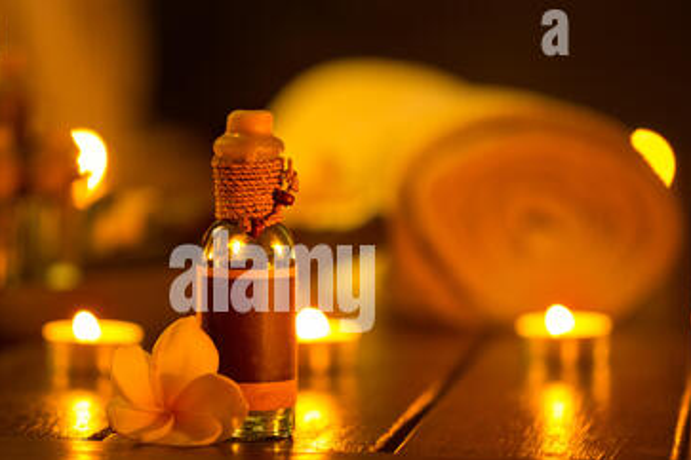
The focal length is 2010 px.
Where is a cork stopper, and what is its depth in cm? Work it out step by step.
Pixel: (248, 139)
Opposite edges: (214, 149), (271, 132)
Apparent size = √((271 − 214)² + (149 − 132)²) = 59 px
Actual size ≈ 2.0 cm
Distance = focal length × actual size / apparent size = 2010 × 2.0 / 59 = 68.1 cm
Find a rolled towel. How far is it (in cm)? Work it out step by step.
Pixel: (493, 194)
Opposite edges: (280, 115), (672, 263)
Apparent size = √((672 − 280)² + (263 − 115)²) = 419 px
Actual size ≈ 21.7 cm
Distance = focal length × actual size / apparent size = 2010 × 21.7 / 419 = 104.1 cm
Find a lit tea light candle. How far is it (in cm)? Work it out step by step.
Pixel: (86, 343)
Opposite edges: (50, 350), (143, 331)
Apparent size = √((143 − 50)² + (350 − 331)²) = 95 px
Actual size ≈ 4.0 cm
Distance = focal length × actual size / apparent size = 2010 × 4.0 / 95 = 84.6 cm
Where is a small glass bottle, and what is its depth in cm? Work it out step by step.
Pixel: (252, 274)
Opposite edges: (244, 111), (263, 438)
Apparent size = √((263 − 244)² + (438 − 111)²) = 328 px
Actual size ≈ 10.9 cm
Distance = focal length × actual size / apparent size = 2010 × 10.9 / 328 = 66.8 cm
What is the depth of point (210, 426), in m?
0.659
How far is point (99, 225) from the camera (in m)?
1.109
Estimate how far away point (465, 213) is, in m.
1.043
